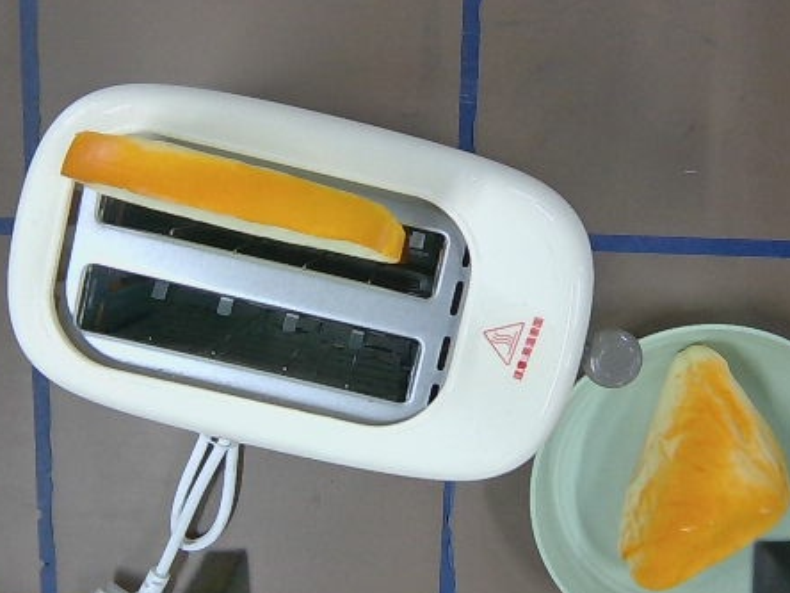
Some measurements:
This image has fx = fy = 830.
> Looking at the picture, would you say the toaster is left or right of the green plate located at (582, 469)? Format: JSON
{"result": "left"}
> In the image, to move the green plate located at (582, 469) to the toaster, is the direction down or up? Format: JSON
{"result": "up"}
> Would a robot that picked up the toaster and carried it to the green plate located at (582, 469) need to move it farther from the camera or closer to the camera? Format: JSON
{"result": "farther"}
